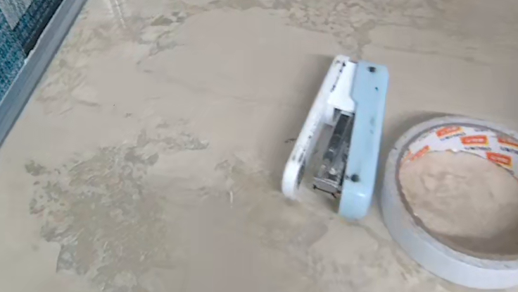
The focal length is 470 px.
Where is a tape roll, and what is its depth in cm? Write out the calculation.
Location: (445, 132)
Edge pixels: (450, 281), (503, 129)
Size in pixels = √((503 - 450)² + (281 - 129)²) = 161 px
Real size ≈ 9.1 cm
Distance from the camera = focal length × real size / size in pixels = 470 × 9.1 / 161 = 26.6 cm
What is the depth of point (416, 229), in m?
0.25
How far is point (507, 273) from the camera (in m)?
0.23
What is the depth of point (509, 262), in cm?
23.0
